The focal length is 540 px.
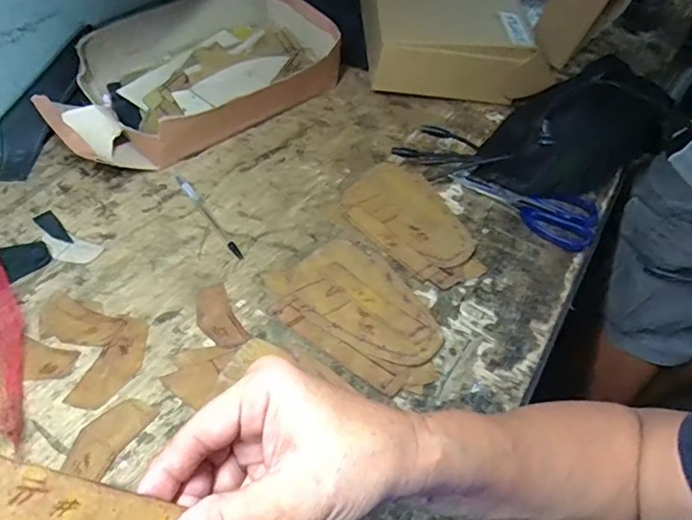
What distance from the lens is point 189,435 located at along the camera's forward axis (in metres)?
0.22

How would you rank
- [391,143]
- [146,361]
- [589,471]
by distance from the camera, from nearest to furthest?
[589,471], [146,361], [391,143]

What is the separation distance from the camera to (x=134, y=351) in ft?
1.57

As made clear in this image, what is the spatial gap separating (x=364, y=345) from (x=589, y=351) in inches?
22.70

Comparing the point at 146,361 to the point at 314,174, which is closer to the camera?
the point at 146,361

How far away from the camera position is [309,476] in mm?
211

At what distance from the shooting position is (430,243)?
0.57 m

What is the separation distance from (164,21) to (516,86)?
1.562 ft

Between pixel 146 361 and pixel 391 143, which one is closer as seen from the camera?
pixel 146 361

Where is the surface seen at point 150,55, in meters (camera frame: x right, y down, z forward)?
(-0.254, -0.266, 0.689)

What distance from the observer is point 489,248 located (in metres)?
0.59

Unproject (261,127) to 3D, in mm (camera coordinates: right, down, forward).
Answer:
(-109, -171, 686)

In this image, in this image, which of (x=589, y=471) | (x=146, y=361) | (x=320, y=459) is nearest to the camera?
(x=320, y=459)

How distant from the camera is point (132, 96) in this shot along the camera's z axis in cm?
65.0

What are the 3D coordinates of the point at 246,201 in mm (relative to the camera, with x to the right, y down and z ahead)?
(-111, -66, 600)

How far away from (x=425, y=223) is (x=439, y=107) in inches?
8.84

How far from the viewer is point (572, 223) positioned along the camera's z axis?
60.8cm

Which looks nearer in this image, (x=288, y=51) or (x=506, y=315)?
(x=506, y=315)

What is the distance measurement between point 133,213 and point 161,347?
17.4 cm

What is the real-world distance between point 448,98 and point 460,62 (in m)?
0.06

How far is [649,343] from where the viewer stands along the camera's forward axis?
85.8cm

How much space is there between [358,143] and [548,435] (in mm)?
463

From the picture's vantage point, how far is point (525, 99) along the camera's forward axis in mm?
741
